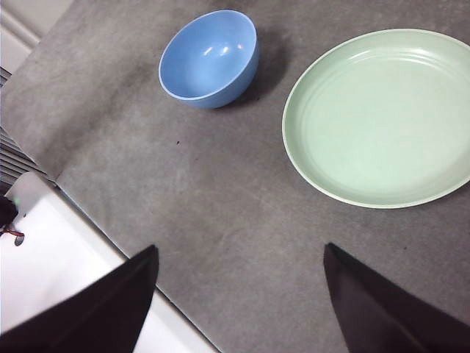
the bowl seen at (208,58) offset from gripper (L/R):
Left 45 millimetres.
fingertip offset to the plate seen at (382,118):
Right 147 millimetres, then up 3 millimetres, then forward 240 millimetres.
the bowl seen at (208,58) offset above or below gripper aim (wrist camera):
Up 57 millimetres.
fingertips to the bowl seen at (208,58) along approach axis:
391 millimetres.
